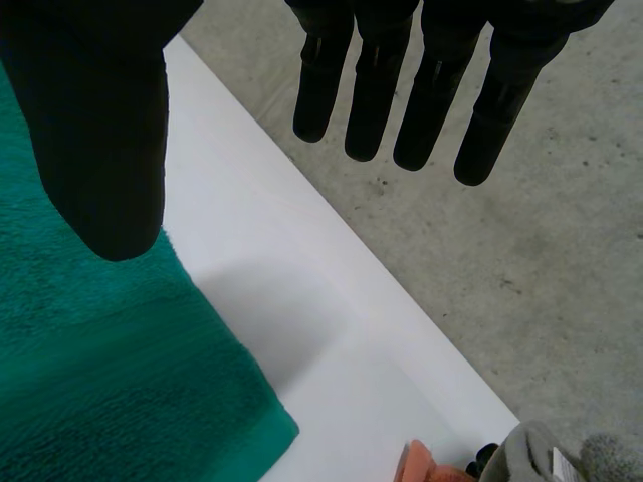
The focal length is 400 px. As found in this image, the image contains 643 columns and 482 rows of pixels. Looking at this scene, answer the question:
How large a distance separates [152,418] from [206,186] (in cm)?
22.4

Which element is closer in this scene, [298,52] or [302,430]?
[302,430]

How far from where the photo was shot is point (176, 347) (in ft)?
0.695

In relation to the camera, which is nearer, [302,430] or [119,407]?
[119,407]

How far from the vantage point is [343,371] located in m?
0.306

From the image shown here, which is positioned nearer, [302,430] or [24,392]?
[24,392]

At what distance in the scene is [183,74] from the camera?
0.522m

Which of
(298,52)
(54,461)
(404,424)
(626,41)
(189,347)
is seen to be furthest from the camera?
(298,52)

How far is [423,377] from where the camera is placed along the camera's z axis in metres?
0.393

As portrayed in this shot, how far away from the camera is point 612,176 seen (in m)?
0.433

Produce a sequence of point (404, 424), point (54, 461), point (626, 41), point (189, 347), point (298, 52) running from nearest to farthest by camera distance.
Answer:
point (54, 461) → point (189, 347) → point (404, 424) → point (626, 41) → point (298, 52)

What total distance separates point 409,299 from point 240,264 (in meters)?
0.290

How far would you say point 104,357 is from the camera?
7.19 inches

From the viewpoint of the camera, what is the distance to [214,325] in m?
0.241

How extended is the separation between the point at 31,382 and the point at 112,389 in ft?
0.101

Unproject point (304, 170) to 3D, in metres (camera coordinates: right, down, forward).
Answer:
(-0.019, -0.099, 0.580)

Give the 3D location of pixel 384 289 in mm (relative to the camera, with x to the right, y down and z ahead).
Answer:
(81, 64, 485)

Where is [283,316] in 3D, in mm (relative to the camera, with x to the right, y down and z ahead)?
(-26, 60, 303)

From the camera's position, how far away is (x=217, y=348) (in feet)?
0.757

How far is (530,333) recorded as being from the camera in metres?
0.487

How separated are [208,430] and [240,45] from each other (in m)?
0.561

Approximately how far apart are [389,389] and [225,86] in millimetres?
500
